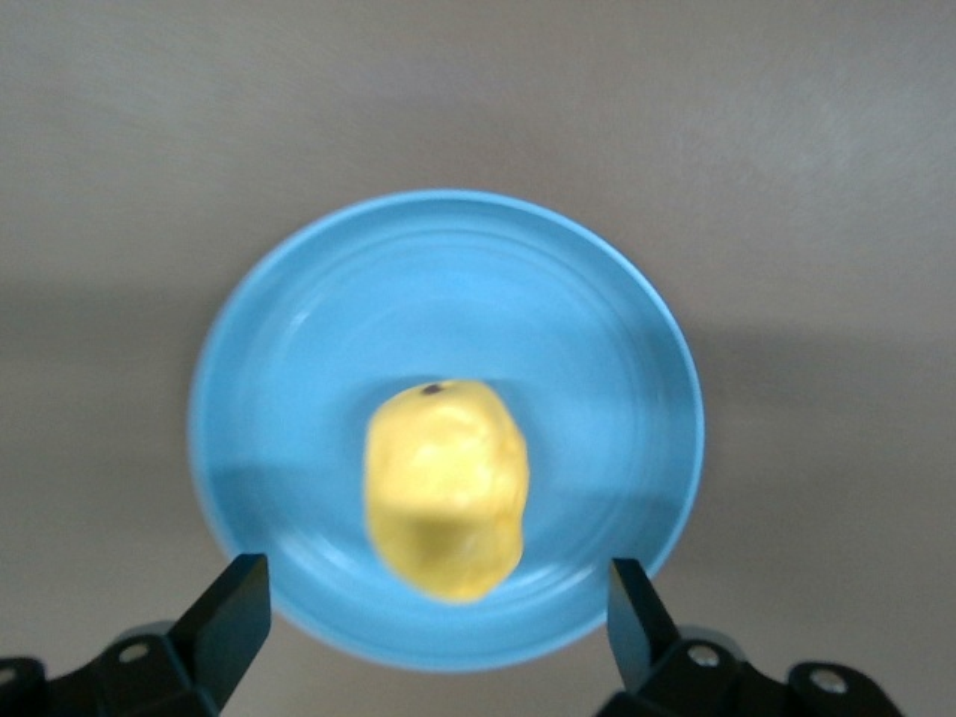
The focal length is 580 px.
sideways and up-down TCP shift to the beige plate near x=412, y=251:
No beige plate in view
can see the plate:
Yes
